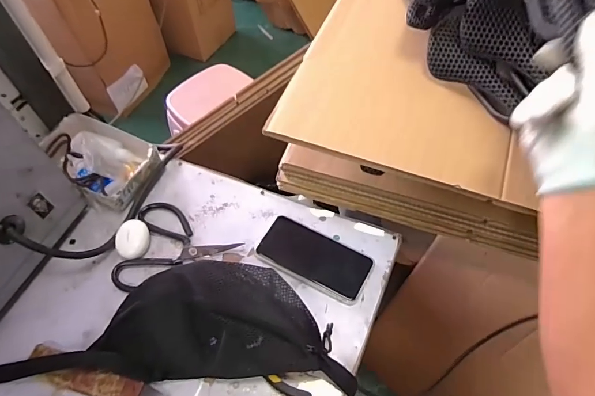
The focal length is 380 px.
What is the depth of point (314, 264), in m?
0.55
